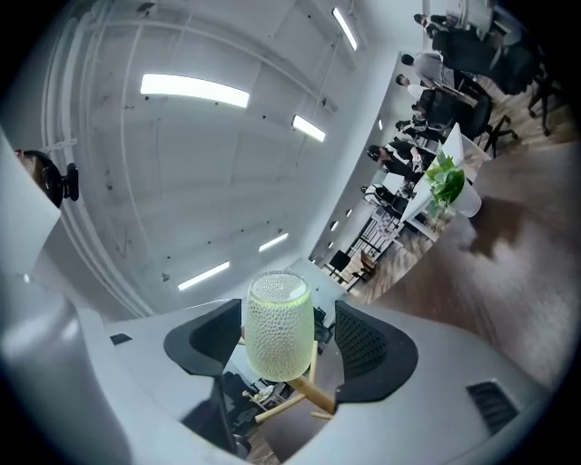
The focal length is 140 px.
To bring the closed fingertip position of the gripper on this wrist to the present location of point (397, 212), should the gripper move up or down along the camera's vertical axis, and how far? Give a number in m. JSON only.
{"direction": "up", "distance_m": 0.460}

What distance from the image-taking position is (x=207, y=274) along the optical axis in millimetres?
2686

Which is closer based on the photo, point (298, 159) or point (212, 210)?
point (212, 210)

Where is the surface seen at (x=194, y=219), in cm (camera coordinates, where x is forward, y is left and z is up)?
(265.9, 203.2, 31.5)

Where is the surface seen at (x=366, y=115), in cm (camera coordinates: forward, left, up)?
(284.0, -220.3, 331.8)

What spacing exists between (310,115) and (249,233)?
3.950 meters

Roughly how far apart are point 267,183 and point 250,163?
86.7 centimetres

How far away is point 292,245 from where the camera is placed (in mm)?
5932

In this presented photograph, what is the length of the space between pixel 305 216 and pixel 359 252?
242.3 cm

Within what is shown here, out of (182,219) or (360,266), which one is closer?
(182,219)

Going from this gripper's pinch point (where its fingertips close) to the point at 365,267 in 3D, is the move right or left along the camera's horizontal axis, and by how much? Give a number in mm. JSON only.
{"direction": "right", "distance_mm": 2225}

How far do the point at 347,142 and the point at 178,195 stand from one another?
176.96 inches

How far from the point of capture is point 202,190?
2.443m

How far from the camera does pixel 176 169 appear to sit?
1833 mm

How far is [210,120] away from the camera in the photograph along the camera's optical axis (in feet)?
5.639

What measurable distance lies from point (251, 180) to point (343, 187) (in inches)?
108.44

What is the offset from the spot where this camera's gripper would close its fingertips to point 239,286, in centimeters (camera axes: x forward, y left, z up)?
(383.0, 148.6, -156.8)

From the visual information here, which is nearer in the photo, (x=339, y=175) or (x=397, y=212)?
(x=397, y=212)

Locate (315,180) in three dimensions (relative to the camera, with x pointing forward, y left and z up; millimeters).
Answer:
(4419, -931, 1809)

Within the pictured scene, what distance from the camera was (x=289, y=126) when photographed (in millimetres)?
2913

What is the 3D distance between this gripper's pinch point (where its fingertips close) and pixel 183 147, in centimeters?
274.8

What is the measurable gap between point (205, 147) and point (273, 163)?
178.2 cm

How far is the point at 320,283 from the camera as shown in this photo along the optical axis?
15.176 feet

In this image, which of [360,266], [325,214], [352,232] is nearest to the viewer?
[360,266]

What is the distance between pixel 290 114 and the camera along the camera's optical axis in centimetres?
267.1

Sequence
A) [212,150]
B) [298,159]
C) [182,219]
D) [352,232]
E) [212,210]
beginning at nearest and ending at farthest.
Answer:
[212,150]
[182,219]
[212,210]
[298,159]
[352,232]

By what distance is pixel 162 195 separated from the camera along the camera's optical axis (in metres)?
1.867
